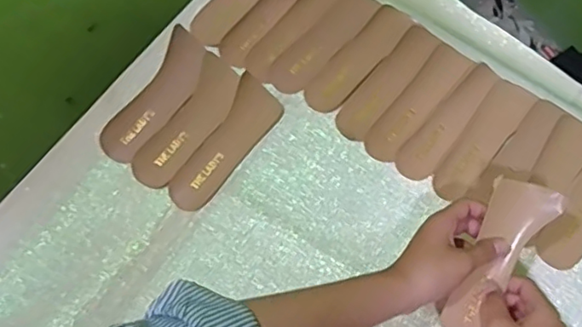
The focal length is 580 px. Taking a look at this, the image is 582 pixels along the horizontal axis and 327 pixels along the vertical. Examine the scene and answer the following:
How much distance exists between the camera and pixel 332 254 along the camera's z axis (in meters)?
0.58

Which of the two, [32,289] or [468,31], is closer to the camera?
[32,289]

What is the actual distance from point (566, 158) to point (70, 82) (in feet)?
2.59

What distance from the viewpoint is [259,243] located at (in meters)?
0.59

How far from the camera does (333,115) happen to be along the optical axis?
0.62 m

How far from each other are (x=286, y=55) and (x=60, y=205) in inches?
10.93

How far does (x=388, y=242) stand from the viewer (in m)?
0.58

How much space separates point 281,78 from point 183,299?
1.022ft

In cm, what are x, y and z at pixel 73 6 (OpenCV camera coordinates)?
(-31.3, -23.0, 90.9)

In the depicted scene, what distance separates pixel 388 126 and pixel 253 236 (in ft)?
0.59

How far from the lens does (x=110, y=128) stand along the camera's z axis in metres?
0.63

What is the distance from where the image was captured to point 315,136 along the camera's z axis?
619mm

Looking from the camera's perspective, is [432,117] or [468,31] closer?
[432,117]

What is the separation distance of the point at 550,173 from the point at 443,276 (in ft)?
0.64

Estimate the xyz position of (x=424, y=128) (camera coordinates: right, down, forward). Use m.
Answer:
(0.141, -0.037, 0.601)

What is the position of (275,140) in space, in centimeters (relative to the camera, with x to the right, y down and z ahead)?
(-1.5, -2.5, 62.3)

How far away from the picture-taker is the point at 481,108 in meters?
0.60

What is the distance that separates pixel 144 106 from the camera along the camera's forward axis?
641mm

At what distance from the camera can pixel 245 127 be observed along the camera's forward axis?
628 millimetres

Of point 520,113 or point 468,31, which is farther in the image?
point 468,31

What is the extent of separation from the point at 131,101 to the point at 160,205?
11.5cm
